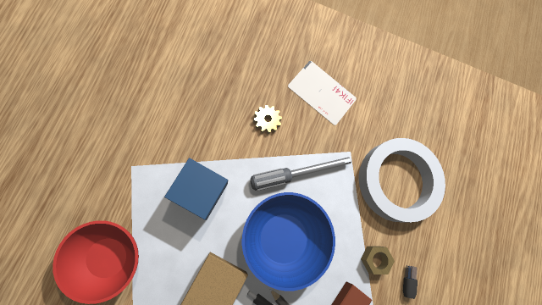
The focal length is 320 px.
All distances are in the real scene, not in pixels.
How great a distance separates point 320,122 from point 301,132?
32 mm

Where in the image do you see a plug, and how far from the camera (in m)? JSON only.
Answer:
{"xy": [258, 299], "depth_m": 0.370}

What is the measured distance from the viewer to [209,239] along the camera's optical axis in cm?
38.7

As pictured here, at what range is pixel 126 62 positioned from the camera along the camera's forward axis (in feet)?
1.37

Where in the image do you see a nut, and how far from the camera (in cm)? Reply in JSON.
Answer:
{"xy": [384, 263], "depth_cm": 40.3}

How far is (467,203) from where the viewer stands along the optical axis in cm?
44.7

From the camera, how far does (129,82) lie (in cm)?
41.2

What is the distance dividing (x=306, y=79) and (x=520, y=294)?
0.41 metres

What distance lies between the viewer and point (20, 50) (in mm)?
400

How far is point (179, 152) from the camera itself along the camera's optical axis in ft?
1.32

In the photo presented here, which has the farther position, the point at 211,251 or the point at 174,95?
the point at 174,95

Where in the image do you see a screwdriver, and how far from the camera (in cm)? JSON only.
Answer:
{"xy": [288, 175], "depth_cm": 39.7}

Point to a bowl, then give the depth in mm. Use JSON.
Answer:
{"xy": [288, 241], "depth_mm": 396}

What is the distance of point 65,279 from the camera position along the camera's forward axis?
1.096 feet

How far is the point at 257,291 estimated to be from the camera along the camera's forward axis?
38.2 centimetres

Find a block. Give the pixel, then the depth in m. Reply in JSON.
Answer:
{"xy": [196, 189], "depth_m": 0.348}

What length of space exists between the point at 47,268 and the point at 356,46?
0.48 m

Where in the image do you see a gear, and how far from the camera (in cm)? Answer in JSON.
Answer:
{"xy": [265, 124], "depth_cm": 41.8}

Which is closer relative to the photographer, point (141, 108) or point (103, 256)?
point (103, 256)

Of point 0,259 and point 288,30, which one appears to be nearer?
point 0,259

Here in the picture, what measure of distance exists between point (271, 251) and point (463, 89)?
14.72 inches

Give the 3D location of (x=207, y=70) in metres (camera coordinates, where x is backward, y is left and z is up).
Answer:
(-0.431, 0.086, 0.110)

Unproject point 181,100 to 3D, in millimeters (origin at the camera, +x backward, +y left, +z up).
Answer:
(-417, 116, 68)
